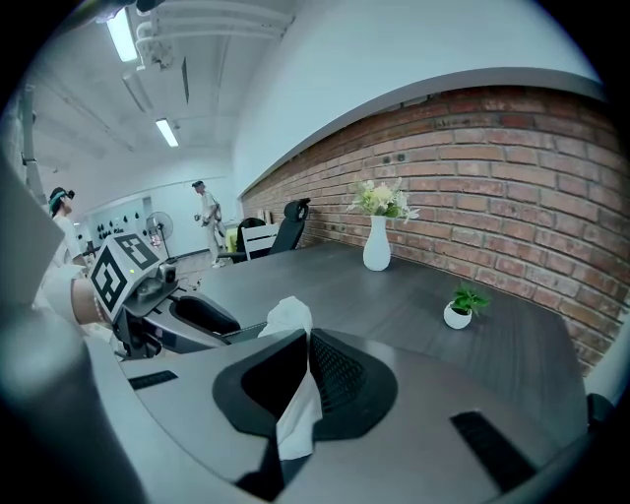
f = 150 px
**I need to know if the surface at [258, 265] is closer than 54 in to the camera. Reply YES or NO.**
YES

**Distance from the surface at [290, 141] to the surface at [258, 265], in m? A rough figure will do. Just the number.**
0.92

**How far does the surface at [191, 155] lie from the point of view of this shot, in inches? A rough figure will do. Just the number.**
110

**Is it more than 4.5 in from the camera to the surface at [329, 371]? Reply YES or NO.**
NO

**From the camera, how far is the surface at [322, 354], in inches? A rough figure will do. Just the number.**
3

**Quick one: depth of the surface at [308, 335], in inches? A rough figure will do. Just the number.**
4

